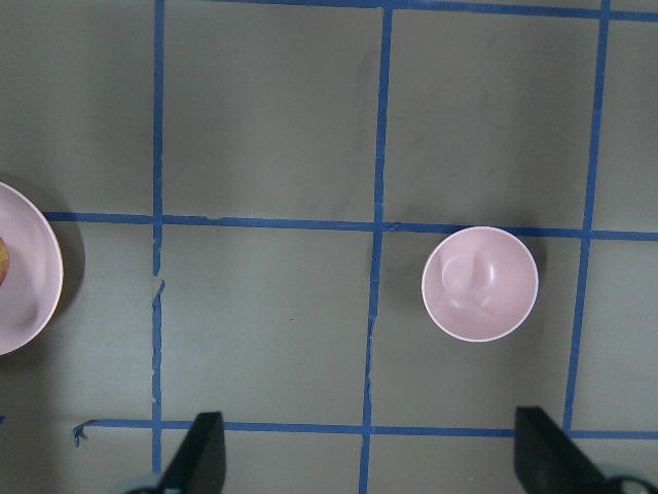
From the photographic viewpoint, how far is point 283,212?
521 millimetres

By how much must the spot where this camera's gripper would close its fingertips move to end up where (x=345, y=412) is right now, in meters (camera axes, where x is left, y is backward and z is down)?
(-0.006, -0.389, 0.130)

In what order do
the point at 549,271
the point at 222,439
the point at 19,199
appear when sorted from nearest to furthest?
the point at 222,439 < the point at 19,199 < the point at 549,271

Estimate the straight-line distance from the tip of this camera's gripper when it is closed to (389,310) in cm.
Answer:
38.1

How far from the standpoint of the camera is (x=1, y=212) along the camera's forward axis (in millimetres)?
509

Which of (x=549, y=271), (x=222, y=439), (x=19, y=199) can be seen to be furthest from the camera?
(x=549, y=271)

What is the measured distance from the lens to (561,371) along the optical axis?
0.55m

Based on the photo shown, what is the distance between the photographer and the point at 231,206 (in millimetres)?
519

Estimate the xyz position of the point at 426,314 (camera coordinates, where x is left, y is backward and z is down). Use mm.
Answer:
(-108, -540, 74)

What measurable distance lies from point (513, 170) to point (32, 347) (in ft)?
1.87

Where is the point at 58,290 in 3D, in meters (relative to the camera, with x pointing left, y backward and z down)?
(0.284, -0.497, 0.044)

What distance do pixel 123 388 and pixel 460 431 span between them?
1.277 ft

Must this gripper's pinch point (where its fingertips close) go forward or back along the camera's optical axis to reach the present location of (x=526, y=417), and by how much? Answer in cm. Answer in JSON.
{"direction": "back", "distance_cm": 2.3}

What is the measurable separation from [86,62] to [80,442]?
0.42 metres

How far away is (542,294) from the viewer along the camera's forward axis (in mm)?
540

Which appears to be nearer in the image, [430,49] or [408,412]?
[430,49]

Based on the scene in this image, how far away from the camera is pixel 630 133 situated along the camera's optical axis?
0.52 meters

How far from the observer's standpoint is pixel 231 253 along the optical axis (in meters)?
0.53

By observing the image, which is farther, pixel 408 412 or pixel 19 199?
pixel 408 412

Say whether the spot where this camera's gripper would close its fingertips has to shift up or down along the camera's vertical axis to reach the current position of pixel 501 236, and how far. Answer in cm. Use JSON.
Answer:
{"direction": "up", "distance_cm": 7.1}

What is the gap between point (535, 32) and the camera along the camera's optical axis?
505 millimetres

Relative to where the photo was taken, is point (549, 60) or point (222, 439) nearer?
point (222, 439)

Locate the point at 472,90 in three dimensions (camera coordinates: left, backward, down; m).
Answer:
(-0.152, -0.511, -0.170)

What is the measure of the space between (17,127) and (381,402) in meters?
0.50

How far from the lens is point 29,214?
0.50 meters

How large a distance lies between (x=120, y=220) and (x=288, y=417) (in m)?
0.29

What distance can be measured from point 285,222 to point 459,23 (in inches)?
11.03
